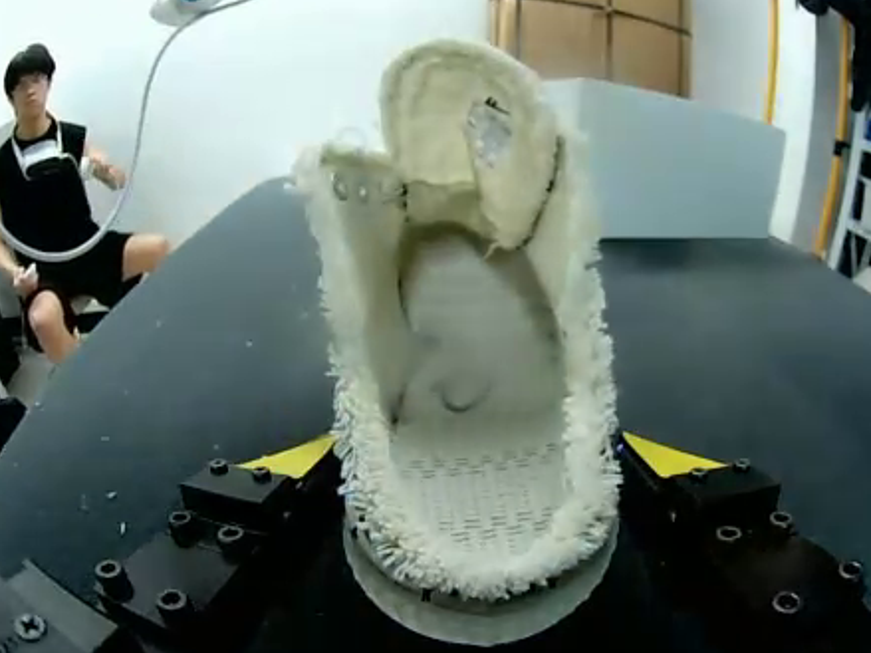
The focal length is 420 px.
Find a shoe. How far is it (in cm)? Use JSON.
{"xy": [497, 568], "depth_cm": 7.1}
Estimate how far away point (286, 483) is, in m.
0.077
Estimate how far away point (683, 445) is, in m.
0.145
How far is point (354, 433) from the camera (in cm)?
8.9
